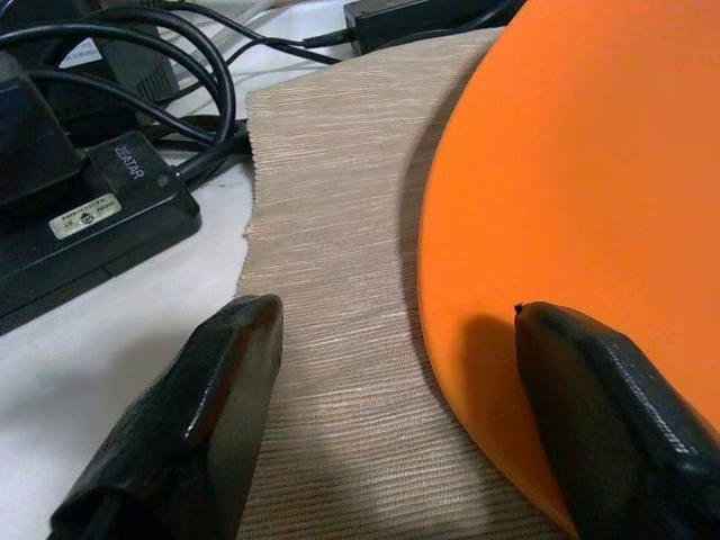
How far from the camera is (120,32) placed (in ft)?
0.634

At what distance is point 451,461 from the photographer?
0.092 metres

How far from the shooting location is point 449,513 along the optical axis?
0.282 ft

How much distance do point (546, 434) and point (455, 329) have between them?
0.031 meters

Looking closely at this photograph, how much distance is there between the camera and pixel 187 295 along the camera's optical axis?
17.0 centimetres

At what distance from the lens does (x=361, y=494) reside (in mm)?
91

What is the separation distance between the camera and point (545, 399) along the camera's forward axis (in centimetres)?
8.5

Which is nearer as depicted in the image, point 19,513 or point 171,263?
point 19,513

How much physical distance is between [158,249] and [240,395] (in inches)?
5.56

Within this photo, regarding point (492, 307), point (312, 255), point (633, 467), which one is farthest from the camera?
point (312, 255)

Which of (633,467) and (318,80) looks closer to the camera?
(633,467)

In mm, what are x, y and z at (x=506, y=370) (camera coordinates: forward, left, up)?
(101, -32, -21)

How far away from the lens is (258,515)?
9.1 cm

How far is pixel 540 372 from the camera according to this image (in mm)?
87

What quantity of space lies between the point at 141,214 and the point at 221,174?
54 millimetres

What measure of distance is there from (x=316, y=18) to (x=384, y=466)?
1.090 ft

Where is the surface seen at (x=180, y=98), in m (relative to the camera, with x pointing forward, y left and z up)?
(0.316, 0.128, 0.124)

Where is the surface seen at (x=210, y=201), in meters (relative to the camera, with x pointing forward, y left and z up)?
(0.214, 0.071, 0.034)

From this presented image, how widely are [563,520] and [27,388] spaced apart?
16.5 centimetres

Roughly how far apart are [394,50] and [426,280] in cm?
16.6

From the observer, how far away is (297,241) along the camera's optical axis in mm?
162

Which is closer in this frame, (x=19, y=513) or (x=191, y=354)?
(x=191, y=354)

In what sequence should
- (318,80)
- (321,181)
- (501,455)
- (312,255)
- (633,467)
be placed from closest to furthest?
(633,467) → (501,455) → (312,255) → (321,181) → (318,80)
